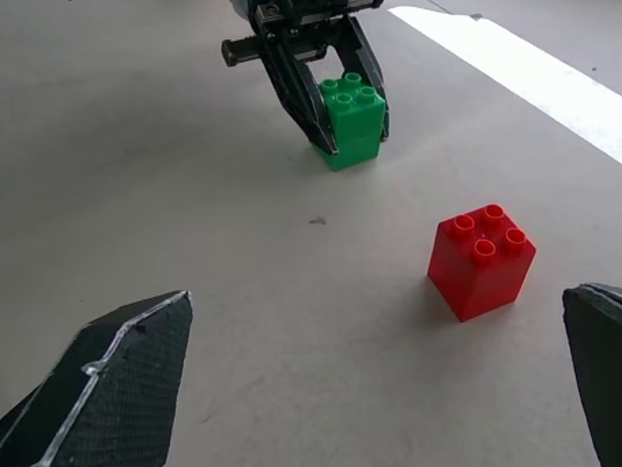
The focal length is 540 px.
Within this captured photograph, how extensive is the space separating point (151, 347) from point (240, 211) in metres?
0.20

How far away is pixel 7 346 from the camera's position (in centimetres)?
23.9

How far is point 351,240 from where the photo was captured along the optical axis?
26.9cm

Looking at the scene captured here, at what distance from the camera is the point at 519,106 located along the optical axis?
1.097 feet

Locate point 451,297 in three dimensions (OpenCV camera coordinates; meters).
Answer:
(0.063, 0.029, 0.236)

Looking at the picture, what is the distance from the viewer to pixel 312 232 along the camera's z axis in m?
0.27

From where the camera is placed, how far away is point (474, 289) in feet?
0.71

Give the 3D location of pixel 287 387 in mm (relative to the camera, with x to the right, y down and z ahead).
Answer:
(-9, 63, 219)

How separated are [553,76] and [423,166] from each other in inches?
5.16

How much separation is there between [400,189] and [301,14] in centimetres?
10.6

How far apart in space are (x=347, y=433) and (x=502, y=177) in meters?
0.17

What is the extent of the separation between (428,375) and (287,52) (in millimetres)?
183

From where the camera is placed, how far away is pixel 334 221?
10.93 inches

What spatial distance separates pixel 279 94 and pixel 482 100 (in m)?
0.13

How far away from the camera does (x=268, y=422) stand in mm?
209

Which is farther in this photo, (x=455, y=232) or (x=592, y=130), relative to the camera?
(x=592, y=130)

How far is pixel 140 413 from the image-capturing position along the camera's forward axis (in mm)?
77

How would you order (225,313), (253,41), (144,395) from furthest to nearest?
(253,41), (225,313), (144,395)

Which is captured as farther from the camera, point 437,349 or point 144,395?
point 437,349

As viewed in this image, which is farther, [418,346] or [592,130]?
[592,130]

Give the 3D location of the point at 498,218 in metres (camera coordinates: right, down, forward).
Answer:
(0.078, -0.006, 0.219)

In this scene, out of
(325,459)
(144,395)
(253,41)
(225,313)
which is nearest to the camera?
(144,395)

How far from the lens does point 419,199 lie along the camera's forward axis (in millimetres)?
284
